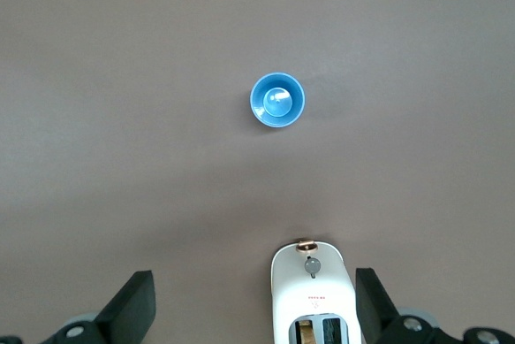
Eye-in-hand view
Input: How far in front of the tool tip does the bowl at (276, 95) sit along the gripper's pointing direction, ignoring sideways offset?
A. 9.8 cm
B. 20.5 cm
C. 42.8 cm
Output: C
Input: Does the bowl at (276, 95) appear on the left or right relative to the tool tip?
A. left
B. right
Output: B
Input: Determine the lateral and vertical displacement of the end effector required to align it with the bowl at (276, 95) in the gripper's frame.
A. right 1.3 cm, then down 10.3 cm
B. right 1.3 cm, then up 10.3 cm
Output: B
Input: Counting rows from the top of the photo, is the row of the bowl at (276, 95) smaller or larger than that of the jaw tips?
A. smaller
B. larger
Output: A
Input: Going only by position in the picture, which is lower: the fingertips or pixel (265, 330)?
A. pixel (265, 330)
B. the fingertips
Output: A
